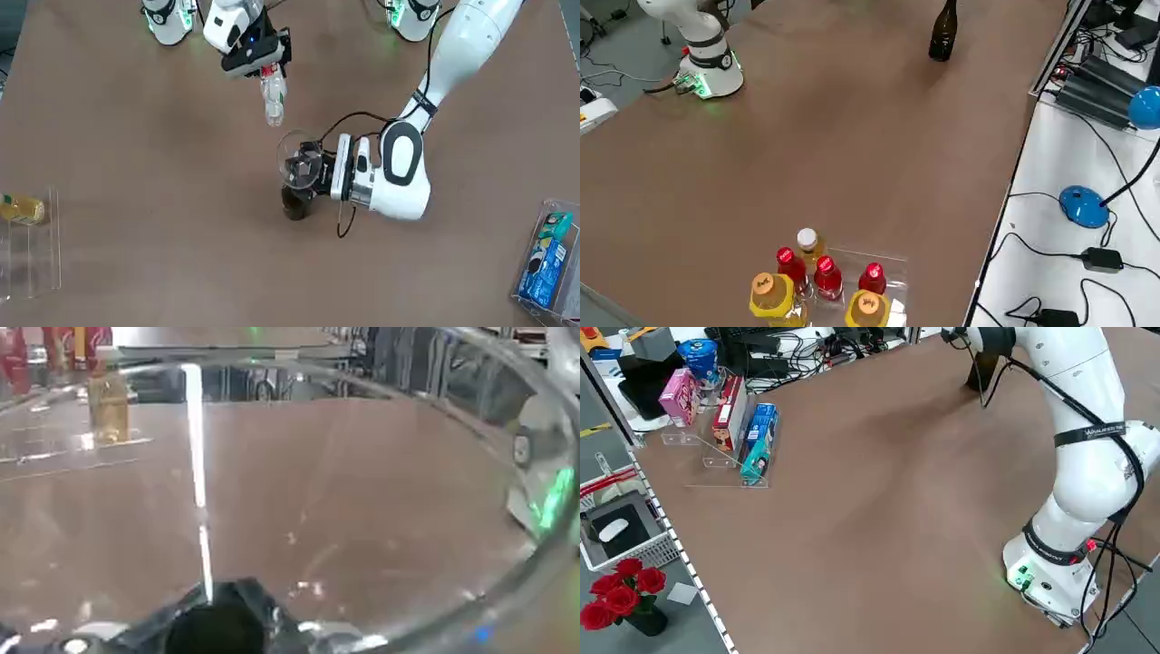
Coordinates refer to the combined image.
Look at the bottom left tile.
Is the funnel at pixel 186,490 less than 5 centimeters from the gripper's fingertips?
1: Yes
2: No
Answer: 1
